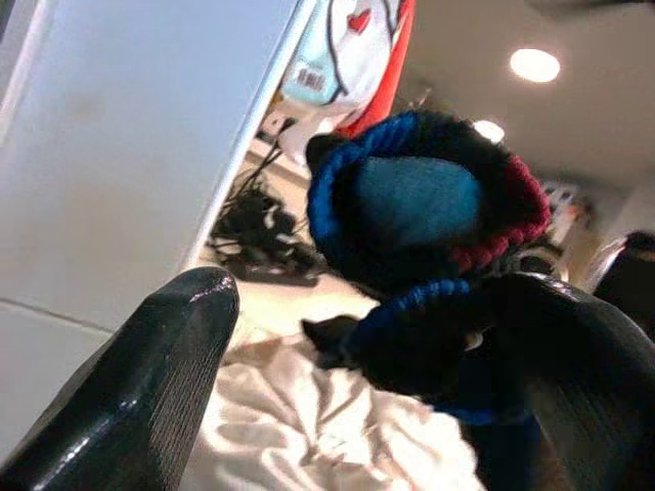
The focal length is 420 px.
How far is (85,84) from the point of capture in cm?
24.7

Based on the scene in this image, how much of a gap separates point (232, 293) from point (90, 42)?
23.3 cm

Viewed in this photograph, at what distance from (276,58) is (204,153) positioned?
8.1 cm

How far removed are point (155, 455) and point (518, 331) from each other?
72 millimetres

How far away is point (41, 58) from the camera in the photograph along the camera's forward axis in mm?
235

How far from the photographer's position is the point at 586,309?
74 mm

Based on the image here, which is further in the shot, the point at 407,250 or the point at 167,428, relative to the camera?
the point at 407,250

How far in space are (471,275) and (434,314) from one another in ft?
0.041

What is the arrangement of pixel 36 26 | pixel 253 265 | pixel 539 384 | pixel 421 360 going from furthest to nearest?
pixel 253 265 → pixel 36 26 → pixel 421 360 → pixel 539 384

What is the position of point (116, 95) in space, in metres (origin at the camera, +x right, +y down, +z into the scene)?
(-0.135, -0.097, 0.254)

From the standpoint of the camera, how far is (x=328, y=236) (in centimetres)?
9.3

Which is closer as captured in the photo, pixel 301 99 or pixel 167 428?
pixel 167 428

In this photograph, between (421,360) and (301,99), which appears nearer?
(421,360)

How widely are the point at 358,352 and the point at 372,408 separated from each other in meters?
0.287

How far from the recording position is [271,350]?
45.9 centimetres

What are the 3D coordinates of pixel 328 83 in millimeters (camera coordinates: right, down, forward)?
(-5, -145, 355)

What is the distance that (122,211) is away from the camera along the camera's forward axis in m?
0.276

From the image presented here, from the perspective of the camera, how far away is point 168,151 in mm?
274

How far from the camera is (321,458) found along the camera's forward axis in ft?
1.016

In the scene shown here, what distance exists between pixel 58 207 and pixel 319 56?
22.5 cm

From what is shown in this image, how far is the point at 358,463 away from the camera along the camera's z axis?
306 mm

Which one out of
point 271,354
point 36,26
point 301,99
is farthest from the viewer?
point 271,354

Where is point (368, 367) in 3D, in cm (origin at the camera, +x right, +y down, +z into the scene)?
(0.9, 3.0, 10.7)
